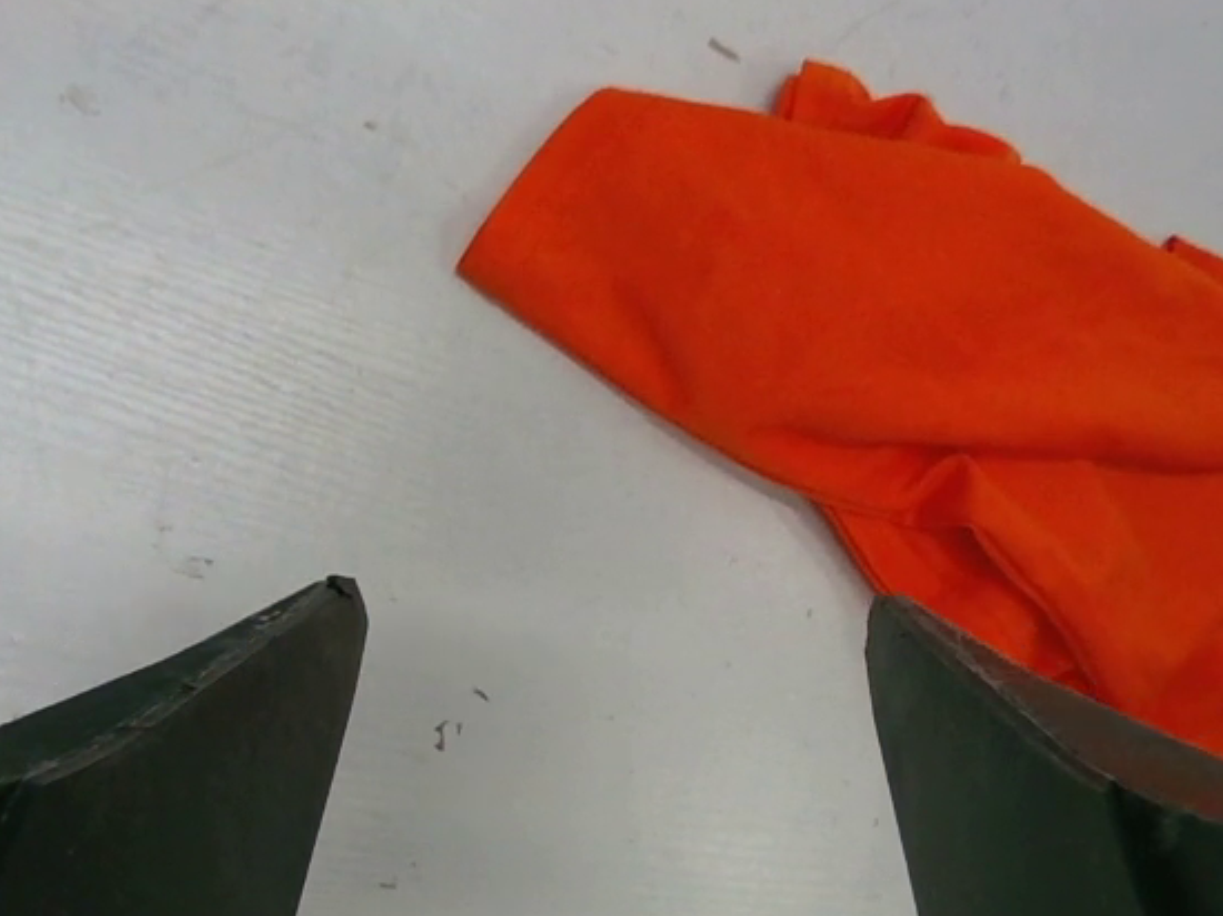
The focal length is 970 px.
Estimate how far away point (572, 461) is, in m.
0.299
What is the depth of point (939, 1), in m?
0.366
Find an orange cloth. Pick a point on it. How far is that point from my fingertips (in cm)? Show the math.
Where the fingertips would meet: at (608, 611), depth ≈ 14.9 cm
Orange cloth: at (1081, 434), depth ≈ 33.9 cm
Ahead = object depth − fingertip depth = 33.9 − 14.9 = 19.0 cm
Right of the fingertips ≈ 16.1 cm
Down from the fingertips ≈ -4.1 cm
Distance = √(ahead² + right² + down²) = √(19.0² + 16.1² + (-4.1)²) = 25.2 cm
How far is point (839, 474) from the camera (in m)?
0.319
